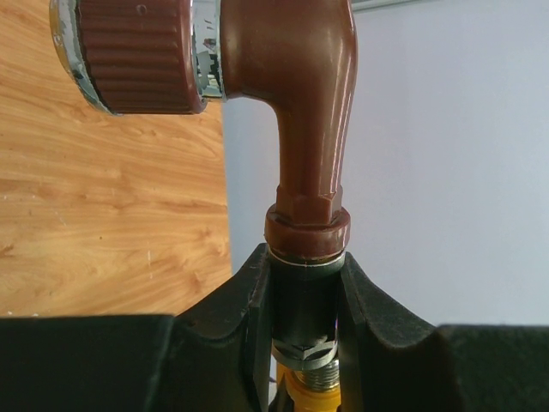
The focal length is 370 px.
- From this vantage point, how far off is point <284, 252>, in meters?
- 0.111 meters.
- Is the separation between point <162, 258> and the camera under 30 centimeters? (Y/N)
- N.
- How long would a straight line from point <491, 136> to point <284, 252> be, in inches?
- 32.2 inches.
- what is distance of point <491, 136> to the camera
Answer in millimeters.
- 761 millimeters.
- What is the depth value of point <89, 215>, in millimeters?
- 467 millimeters.
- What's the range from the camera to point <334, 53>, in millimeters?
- 90 millimeters.
